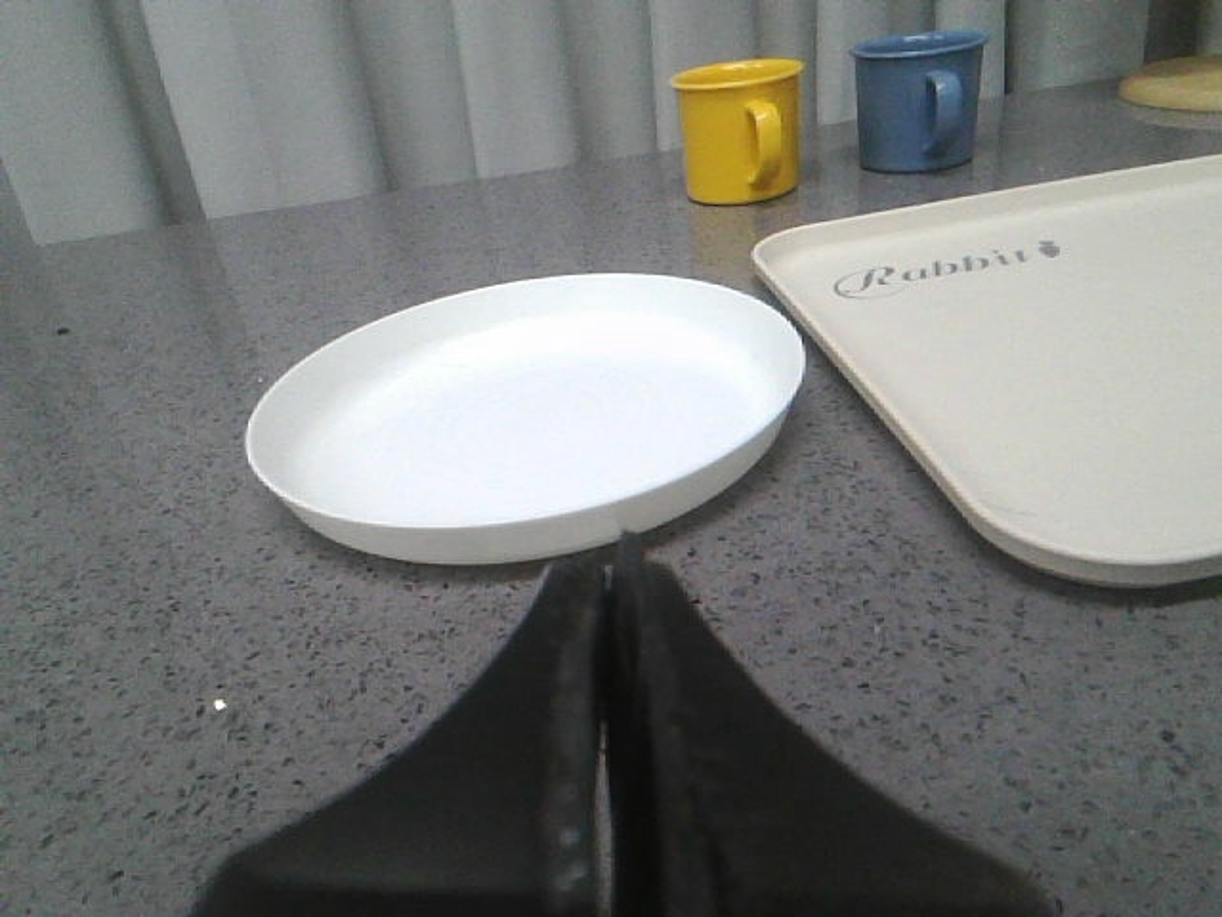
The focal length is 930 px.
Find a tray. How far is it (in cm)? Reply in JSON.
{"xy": [548, 415], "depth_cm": 32.8}
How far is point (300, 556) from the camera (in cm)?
26.9
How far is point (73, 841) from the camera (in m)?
0.188
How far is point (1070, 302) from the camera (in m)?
0.346
